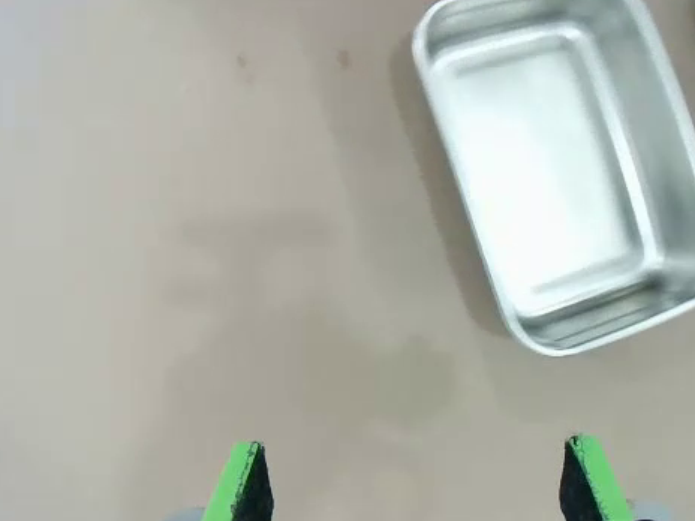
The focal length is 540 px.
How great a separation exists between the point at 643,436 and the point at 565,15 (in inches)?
10.57

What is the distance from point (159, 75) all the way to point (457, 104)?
0.175 metres

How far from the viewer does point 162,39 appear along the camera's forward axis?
299 millimetres

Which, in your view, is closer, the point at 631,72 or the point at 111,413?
the point at 631,72

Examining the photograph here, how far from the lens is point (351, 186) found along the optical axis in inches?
11.77

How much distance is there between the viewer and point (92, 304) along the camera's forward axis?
0.308m

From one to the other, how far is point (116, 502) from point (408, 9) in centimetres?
35.9

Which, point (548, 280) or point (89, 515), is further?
point (89, 515)

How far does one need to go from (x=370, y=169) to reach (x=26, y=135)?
0.224 metres

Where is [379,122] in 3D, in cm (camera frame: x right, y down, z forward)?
(1.7, -7.8, 29.7)

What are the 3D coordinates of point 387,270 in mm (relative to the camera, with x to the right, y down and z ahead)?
(22, 5, 300)

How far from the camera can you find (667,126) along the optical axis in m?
0.245

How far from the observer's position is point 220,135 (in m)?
0.300

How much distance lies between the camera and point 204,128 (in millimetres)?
301

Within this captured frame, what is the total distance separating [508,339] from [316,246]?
121 mm

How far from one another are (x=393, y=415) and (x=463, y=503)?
0.075 m

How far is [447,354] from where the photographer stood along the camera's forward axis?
0.301 meters

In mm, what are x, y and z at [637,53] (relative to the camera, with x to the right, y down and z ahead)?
(152, -115, 249)

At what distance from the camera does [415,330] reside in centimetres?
30.1

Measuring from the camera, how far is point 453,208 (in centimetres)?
29.7

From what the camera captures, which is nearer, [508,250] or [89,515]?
[508,250]
